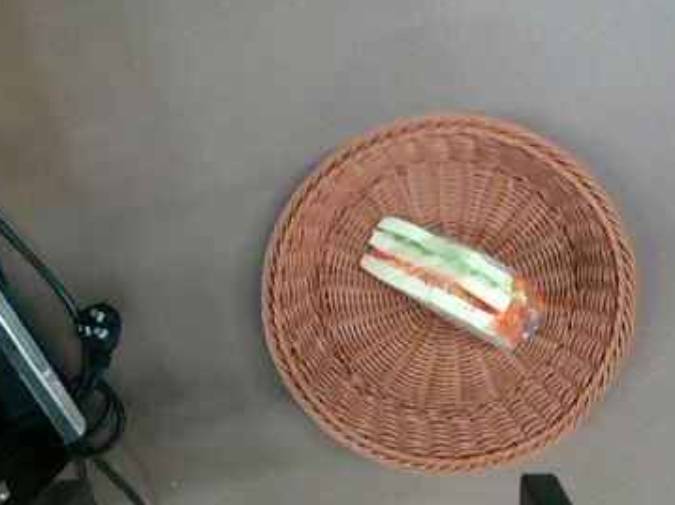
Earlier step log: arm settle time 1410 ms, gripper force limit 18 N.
<question>i need the depth for the point at column 386, row 496
Measure in centimetres. Return JSON.</question>
<answer>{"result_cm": 67.1}</answer>
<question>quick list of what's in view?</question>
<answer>A wrapped sandwich in a round brown wicker basket, a black cable with a plug, part of a dark device with a silver edge, and a small dark piece at the bottom edge, all over a plain grey surface.</answer>
<question>If I'm looking through this camera, how far away is the sandwich at column 450, row 286? Measure in centimetres. Return JSON.</question>
<answer>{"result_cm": 52.1}</answer>
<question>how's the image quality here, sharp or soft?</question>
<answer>A bit soft and grainy</answer>
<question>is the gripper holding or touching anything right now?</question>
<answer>No, it doesn't appear to be holding or touching anything.</answer>
<question>What is the distance between the camera and the point at column 450, row 74? Measure in centimetres. Return JSON.</question>
<answer>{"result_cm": 58.3}</answer>
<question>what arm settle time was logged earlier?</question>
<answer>The logged arm settle time was 1410 ms.</answer>
